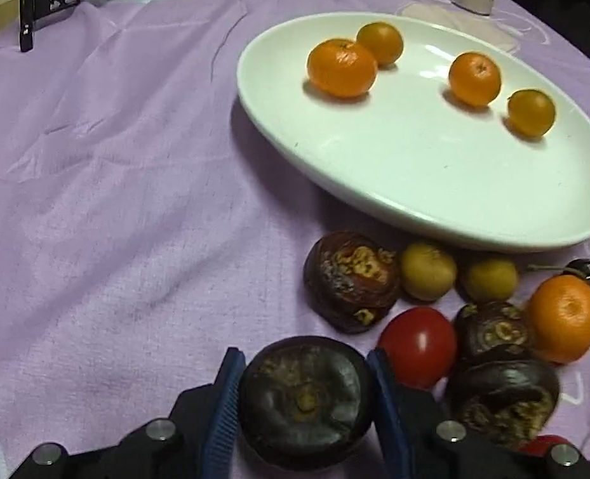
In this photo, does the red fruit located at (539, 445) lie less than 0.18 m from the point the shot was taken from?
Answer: yes
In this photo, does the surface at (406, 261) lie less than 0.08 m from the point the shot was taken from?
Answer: no
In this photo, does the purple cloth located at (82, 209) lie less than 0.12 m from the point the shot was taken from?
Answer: no
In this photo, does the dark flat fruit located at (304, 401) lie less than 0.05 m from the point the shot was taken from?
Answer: no
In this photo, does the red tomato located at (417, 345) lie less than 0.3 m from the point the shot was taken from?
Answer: yes
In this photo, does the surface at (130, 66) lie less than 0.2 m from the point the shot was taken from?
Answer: no
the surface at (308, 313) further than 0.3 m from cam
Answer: no
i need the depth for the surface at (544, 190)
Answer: 0.209 m
